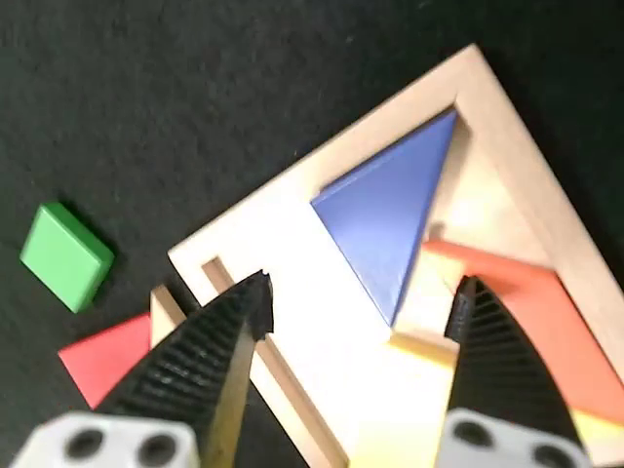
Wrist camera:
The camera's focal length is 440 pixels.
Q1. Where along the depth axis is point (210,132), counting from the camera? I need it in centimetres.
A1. Close to 15.6 centimetres.

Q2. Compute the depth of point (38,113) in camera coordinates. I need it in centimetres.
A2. Around 18.8 centimetres.

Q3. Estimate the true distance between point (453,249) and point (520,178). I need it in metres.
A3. They're about 0.027 metres apart.

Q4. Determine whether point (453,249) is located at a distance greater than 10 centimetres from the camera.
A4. yes

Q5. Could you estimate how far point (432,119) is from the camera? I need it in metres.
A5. Approximately 0.118 metres.

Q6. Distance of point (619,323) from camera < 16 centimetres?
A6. yes

